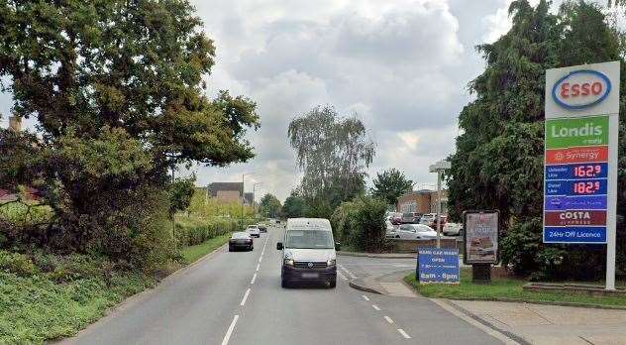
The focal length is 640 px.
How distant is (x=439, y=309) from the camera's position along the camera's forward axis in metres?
16.7

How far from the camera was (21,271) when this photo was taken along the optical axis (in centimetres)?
1677

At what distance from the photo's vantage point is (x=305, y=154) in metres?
62.5

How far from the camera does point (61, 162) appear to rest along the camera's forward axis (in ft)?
66.3

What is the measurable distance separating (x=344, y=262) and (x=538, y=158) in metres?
14.9

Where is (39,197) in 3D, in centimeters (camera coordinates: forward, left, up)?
(2323, 998, -92)

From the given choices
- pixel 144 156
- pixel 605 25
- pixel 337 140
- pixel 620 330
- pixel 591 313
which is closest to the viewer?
pixel 620 330

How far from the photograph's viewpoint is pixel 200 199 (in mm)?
69062

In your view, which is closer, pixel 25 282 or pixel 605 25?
pixel 25 282

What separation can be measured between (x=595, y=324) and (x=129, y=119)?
1655 cm

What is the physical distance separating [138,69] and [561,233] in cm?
1506

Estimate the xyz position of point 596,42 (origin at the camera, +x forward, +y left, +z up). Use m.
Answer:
(24.62, -10.96, 5.03)

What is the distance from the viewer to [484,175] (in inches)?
1025

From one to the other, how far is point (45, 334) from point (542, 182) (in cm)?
1803

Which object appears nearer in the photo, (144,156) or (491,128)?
(144,156)

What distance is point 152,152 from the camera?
877 inches

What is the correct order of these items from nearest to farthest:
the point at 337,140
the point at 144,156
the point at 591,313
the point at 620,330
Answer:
the point at 620,330 < the point at 591,313 < the point at 144,156 < the point at 337,140

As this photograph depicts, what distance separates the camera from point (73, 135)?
68.3 feet

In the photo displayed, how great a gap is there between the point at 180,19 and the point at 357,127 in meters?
39.1

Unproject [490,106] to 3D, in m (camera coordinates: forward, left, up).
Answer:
(27.78, -7.74, 2.87)

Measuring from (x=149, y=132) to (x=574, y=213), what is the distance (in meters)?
14.6

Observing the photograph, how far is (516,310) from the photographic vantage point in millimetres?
15812

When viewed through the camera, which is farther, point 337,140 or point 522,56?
point 337,140
